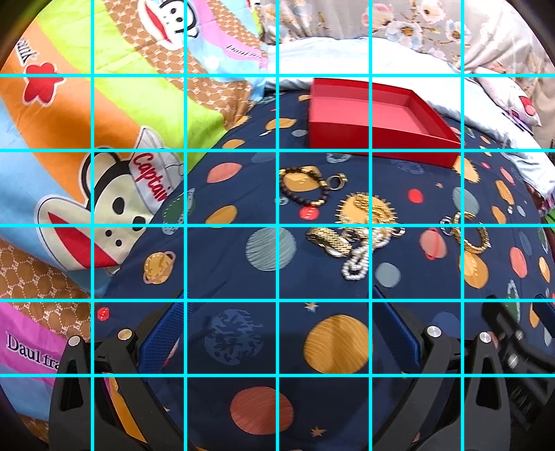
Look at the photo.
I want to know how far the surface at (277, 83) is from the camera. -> ~432 millimeters
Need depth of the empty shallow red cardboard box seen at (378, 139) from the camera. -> ~246 millimeters
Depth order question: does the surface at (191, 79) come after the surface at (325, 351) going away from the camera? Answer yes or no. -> Yes
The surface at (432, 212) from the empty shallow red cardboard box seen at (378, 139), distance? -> ~118 millimeters
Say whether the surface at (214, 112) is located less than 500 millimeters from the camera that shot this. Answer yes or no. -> Yes
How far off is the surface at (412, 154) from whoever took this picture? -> ~250 millimeters
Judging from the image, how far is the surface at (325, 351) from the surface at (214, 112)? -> ~383 millimeters
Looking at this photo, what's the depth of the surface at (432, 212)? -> ~208 millimeters
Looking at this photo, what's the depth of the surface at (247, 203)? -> ~239 millimeters
